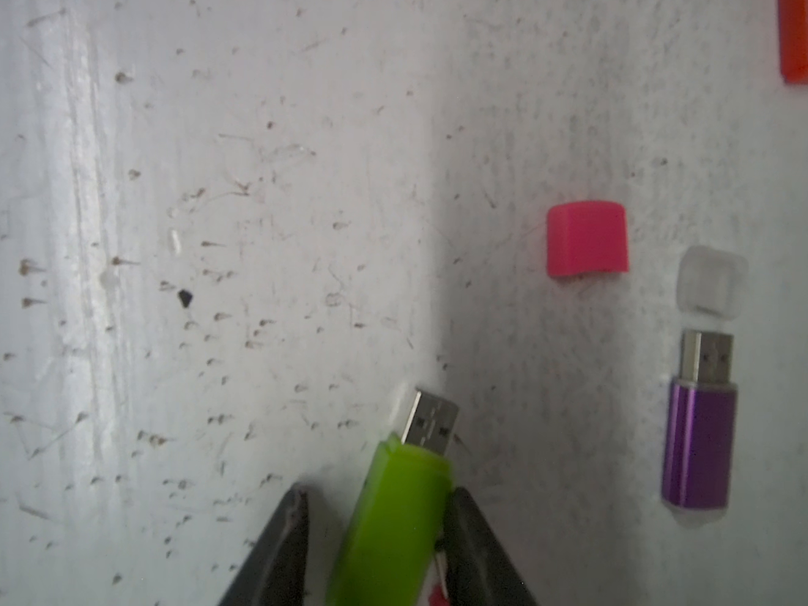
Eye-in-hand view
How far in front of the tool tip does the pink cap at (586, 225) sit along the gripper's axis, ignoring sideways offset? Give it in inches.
about 1.4 inches
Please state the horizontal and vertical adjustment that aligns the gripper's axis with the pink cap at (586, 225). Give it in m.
0.052 meters to the right, then 0.052 meters up
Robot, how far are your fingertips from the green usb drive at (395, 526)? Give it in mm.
about 5 millimeters
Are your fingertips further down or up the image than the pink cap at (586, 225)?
down
